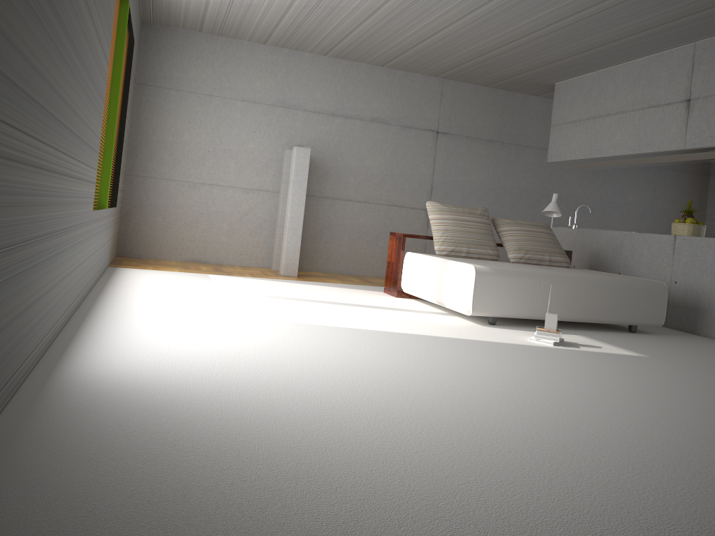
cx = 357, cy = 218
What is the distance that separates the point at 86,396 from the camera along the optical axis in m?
2.41

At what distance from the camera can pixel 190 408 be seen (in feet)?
7.85

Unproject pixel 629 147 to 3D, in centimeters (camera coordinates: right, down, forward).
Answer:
(334, -87, 757)

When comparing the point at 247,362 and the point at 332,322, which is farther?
the point at 332,322

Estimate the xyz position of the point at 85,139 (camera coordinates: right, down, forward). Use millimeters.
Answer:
(-1597, -462, 3625)

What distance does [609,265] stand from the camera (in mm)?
7682

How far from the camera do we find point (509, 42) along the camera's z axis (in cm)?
745

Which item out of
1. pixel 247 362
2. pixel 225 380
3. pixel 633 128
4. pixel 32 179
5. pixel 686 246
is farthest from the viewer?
pixel 633 128

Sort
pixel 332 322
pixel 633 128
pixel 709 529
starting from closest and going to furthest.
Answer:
1. pixel 709 529
2. pixel 332 322
3. pixel 633 128

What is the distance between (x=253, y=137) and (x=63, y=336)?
5.64m

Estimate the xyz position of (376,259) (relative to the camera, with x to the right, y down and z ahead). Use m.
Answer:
(0.29, 0.61, 9.31)

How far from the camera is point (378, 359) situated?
3610 mm

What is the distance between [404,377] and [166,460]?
1.59 metres

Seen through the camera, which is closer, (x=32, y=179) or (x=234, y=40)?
(x=32, y=179)

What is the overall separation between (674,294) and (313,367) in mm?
5033

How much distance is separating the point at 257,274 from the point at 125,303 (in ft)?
10.4

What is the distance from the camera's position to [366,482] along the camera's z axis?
1884 mm

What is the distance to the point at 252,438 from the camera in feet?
7.05

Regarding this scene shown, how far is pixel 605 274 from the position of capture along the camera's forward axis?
639 cm

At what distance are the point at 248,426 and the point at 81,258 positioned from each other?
2366 mm

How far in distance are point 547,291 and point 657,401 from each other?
2292mm

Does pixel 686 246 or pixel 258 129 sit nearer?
pixel 686 246

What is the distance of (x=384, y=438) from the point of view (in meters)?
2.29
